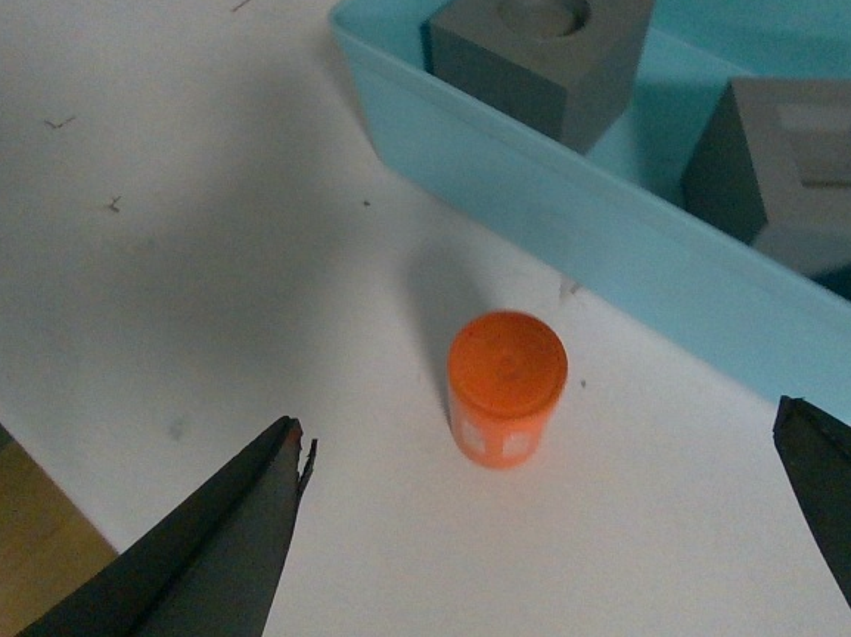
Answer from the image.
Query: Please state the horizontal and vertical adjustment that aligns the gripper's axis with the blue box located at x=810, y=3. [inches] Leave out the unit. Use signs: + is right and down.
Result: +7.7, -1.7
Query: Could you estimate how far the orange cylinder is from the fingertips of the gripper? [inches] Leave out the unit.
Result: 4.8
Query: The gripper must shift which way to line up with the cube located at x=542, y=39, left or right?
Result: right
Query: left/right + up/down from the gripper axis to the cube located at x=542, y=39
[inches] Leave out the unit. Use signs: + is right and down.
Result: +1.3, -1.1
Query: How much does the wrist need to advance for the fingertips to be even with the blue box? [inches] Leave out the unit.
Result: 12.3
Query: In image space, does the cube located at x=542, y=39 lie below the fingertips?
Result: no
